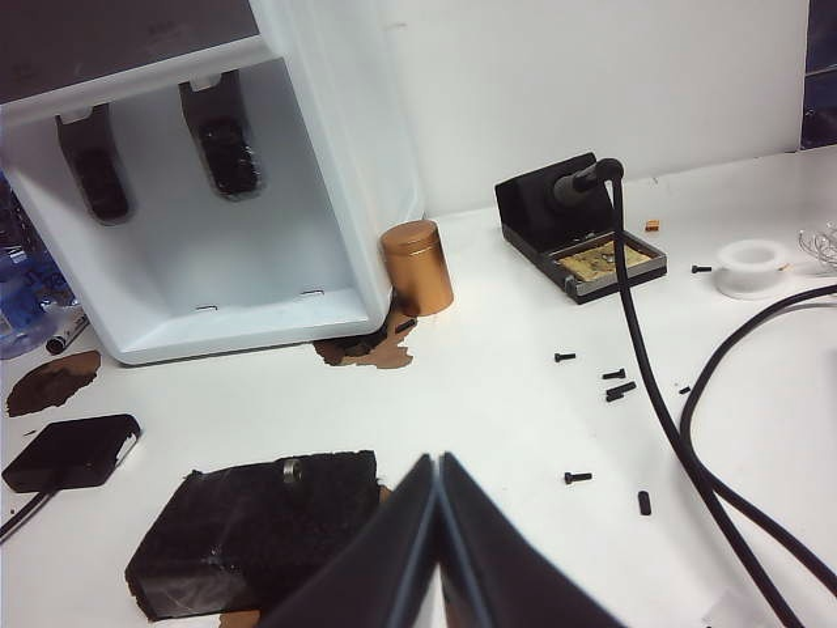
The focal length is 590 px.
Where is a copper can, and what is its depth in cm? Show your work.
Pixel: (413, 254)
Opposite edges: (406, 223), (428, 314)
Size in pixels = √((428 − 406)² + (314 − 223)²) = 94 px
Real size ≈ 7.5 cm
Depth = focal length × real size ÷ size in pixels = 590 × 7.5 ÷ 94 = 47.1 cm
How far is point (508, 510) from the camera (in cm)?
30.2
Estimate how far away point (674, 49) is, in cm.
56.7
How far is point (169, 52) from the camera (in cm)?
35.4
